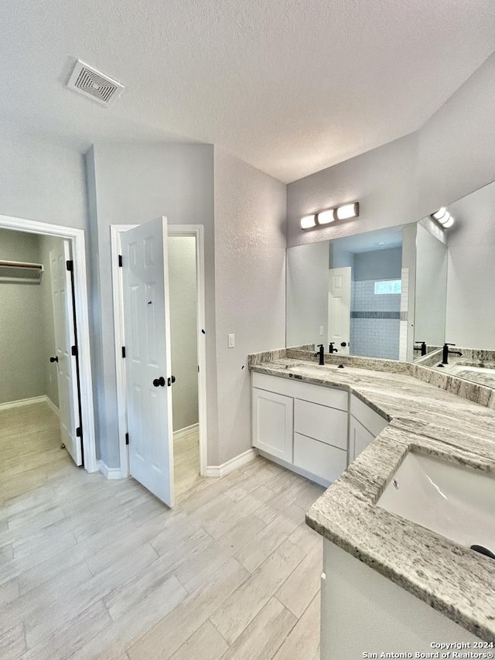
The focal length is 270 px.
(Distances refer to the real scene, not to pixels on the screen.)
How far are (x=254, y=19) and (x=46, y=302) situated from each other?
423 cm

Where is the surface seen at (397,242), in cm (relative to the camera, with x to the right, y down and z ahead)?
(123, -72, 222)

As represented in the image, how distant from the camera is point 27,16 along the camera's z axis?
1174mm

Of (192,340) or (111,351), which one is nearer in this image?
(111,351)

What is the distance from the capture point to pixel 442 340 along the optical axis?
1.94m

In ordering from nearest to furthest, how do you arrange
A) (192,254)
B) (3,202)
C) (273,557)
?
(273,557)
(3,202)
(192,254)

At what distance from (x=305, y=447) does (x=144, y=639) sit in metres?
1.45

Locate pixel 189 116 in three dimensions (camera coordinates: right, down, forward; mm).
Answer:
(-396, -1448, 1836)

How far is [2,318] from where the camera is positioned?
3887mm

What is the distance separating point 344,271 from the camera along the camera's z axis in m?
2.54

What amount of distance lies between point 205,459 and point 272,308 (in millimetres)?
1545

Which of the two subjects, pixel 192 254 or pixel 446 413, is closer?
pixel 446 413

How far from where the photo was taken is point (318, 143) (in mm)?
2148

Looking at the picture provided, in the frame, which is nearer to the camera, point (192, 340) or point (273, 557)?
point (273, 557)

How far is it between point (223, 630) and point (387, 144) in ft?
10.6

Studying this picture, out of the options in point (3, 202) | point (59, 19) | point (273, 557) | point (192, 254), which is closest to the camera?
point (59, 19)

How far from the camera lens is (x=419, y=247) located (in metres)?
2.09

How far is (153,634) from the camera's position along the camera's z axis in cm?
121

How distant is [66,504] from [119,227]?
7.13 feet

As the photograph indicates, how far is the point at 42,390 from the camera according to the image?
4.29m

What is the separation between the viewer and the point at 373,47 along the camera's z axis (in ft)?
4.44

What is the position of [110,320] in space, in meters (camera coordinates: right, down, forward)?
(-1.15, -0.08, 2.28)

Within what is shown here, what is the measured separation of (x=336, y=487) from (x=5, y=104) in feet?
8.92
